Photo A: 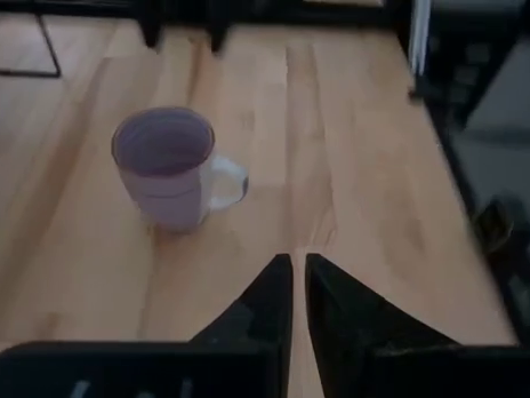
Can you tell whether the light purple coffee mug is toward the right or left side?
left
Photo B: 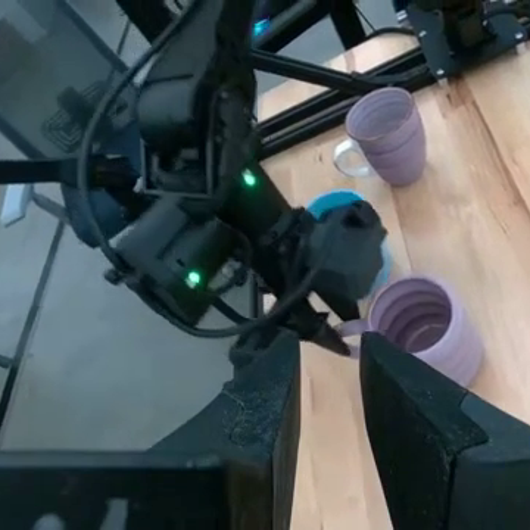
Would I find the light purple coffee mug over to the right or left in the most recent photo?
right
